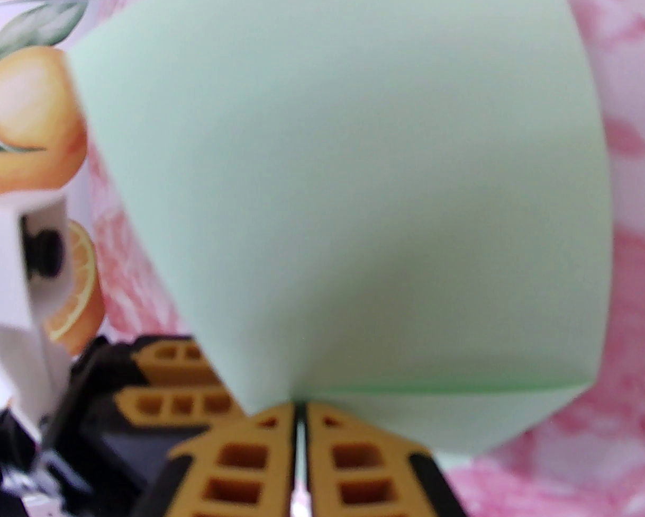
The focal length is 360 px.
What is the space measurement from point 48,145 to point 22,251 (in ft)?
1.77

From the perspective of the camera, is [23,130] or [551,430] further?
[23,130]

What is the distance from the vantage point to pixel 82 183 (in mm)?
490

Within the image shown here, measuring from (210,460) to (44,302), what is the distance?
8.1cm

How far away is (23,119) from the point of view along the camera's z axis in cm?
37.8

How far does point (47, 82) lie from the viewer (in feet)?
1.27

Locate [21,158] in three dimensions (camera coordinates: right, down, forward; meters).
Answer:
(-0.497, -0.163, 0.395)

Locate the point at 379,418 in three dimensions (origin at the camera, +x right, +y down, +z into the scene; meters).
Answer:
(0.016, 0.043, 0.087)

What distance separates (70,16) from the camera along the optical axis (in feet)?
1.21

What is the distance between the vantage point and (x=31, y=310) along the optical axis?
0.08 metres

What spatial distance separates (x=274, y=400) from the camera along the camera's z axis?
92mm

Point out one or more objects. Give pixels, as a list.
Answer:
- green paper (343, 201)

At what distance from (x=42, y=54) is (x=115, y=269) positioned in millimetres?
423

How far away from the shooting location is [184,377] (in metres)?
0.13

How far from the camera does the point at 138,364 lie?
0.12 m

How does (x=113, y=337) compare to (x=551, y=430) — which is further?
(x=113, y=337)

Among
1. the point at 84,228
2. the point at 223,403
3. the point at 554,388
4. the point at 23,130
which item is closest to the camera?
the point at 554,388

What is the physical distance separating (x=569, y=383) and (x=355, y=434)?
5.3 cm
